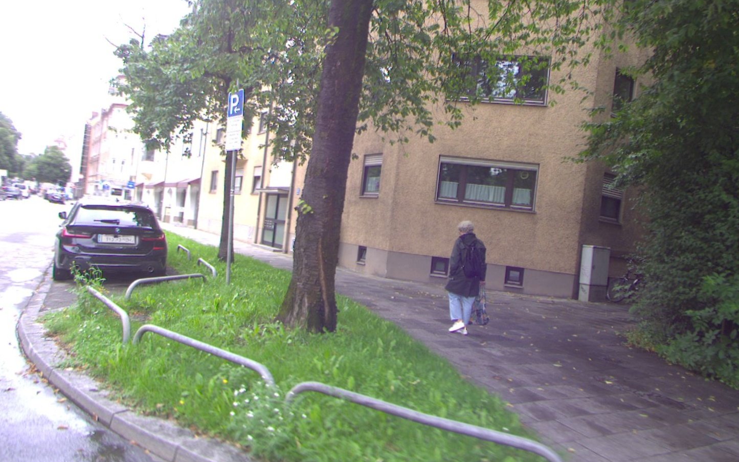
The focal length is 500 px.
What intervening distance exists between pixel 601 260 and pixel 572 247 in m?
0.79

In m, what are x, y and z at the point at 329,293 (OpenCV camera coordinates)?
(-0.43, 0.64, 5.37)

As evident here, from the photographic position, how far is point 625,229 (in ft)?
46.4

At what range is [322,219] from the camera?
5257mm

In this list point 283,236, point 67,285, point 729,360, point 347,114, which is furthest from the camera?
point 283,236

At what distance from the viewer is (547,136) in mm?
13284

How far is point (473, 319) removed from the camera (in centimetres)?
755

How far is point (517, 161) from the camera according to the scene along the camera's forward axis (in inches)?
532

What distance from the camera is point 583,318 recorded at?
33.1 feet

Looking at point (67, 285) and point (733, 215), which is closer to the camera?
point (733, 215)

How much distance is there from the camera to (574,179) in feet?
43.1

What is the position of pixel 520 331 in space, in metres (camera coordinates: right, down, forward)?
(2.45, 1.56, 8.13)

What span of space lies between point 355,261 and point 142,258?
776 centimetres

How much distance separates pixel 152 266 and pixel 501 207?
343 inches

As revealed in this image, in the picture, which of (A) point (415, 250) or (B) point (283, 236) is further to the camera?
(B) point (283, 236)

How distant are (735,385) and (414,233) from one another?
8856 millimetres

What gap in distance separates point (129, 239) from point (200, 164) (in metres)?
25.6

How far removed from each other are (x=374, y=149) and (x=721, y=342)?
10.6 metres

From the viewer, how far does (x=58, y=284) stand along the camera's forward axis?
27.6 feet

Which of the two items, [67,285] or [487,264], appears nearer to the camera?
[487,264]

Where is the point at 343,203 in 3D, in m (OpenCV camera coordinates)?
(-0.28, -0.28, 5.52)

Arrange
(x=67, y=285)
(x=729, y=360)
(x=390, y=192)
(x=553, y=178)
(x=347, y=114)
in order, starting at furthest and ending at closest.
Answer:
1. (x=390, y=192)
2. (x=553, y=178)
3. (x=67, y=285)
4. (x=729, y=360)
5. (x=347, y=114)

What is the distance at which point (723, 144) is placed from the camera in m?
6.78
